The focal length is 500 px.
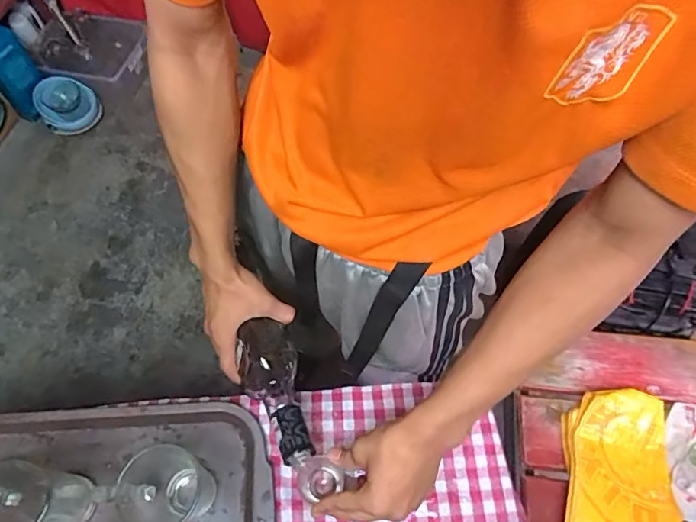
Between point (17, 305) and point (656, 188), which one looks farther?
point (17, 305)

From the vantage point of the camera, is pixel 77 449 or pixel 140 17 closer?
pixel 77 449

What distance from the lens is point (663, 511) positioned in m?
0.71

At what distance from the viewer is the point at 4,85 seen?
1.48 meters

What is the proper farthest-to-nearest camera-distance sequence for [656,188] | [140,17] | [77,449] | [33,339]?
[140,17], [33,339], [77,449], [656,188]

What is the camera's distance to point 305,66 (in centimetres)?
39.6

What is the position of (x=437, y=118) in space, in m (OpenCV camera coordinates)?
(0.056, -0.089, 0.311)

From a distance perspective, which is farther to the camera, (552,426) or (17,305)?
(17,305)

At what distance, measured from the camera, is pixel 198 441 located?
22.13 inches

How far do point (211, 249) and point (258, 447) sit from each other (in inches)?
8.84

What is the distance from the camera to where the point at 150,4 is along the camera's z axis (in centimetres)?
38.0

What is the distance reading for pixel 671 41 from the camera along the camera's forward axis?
8.91 inches

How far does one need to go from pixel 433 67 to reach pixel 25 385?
1.37m

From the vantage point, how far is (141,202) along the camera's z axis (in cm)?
150.8

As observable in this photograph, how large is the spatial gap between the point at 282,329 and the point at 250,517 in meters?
0.20

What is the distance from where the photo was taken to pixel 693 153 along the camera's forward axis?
0.861 feet

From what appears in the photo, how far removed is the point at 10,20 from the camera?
1.59 metres

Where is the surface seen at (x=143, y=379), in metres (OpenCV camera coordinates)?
(-0.518, 0.301, 1.270)

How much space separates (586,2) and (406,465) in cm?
36.5

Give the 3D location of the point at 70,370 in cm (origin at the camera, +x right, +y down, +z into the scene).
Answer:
(-70.9, 28.0, 127.8)

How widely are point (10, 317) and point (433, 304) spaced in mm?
1323

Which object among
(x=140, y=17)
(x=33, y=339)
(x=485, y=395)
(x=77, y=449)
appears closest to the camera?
(x=485, y=395)

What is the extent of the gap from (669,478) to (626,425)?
3.50 inches
